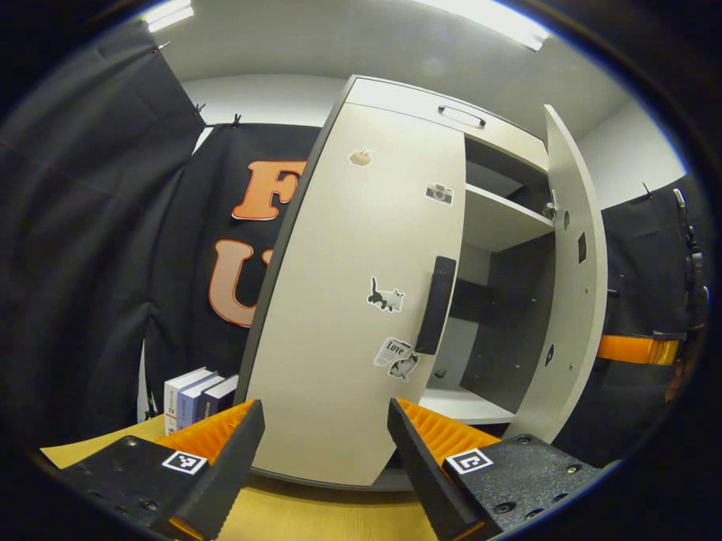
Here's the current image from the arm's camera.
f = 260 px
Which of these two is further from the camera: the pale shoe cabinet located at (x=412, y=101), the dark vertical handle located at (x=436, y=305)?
The pale shoe cabinet.

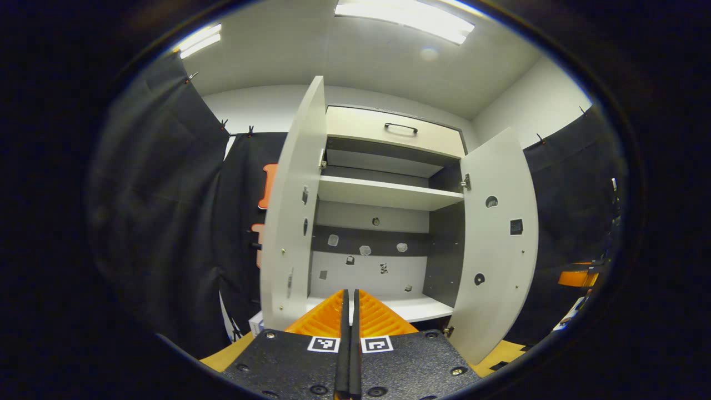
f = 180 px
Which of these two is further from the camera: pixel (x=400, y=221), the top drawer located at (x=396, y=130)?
Pixel (x=400, y=221).

